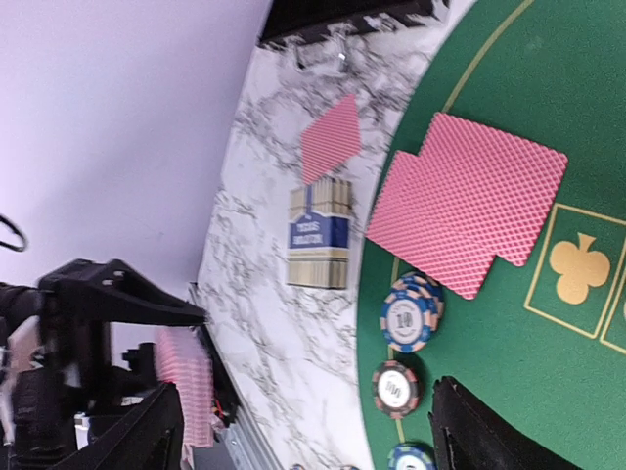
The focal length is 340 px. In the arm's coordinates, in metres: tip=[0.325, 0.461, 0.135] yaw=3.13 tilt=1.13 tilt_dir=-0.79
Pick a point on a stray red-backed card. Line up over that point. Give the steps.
Stray red-backed card: at (331, 141)
Spot straight below the gripper: (490, 352)
Gap right in the image ≈ -0.135 m
Gap up in the image ≈ 0.181 m
Image right, in the arm's axes = (cos(yaw), sin(yaw)) = (cos(3.13), sin(3.13)) = (-1.000, 0.012)
Image up, in the arm's axes = (-sin(yaw), cos(yaw)) = (-0.012, -1.000)
Move = gap right × image right + gap up × image up = -0.135 × (-1.000, 0.012) + 0.181 × (-0.012, -1.000) = (0.133, -0.183) m
Goal = tip + move = (0.325, 0.461) + (0.133, -0.183) = (0.458, 0.278) m
Length of the move = √(0.133² + (-0.183)²) = 0.226 m
Lined up before moving (within 0.02 m)? 0.226 ≥ 0.02, so no
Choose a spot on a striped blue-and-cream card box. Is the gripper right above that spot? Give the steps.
Striped blue-and-cream card box: at (320, 205)
Spot straight below the gripper: (490, 352)
Gap right in the image ≈ -0.130 m
Gap up in the image ≈ 0.114 m
Image right, in the arm's axes = (cos(yaw), sin(yaw)) = (cos(3.13), sin(3.13)) = (-1.000, 0.012)
Image up, in the arm's axes = (-sin(yaw), cos(yaw)) = (-0.012, -1.000)
Move = gap right × image right + gap up × image up = -0.130 × (-1.000, 0.012) + 0.114 × (-0.012, -1.000) = (0.129, -0.116) m
Goal = tip + move = (0.325, 0.461) + (0.129, -0.116) = (0.454, 0.345) m
Length of the move = √(0.129² + (-0.116)²) = 0.173 m
Lined up (within 0.02 m)? 0.173 ≥ 0.02, so no
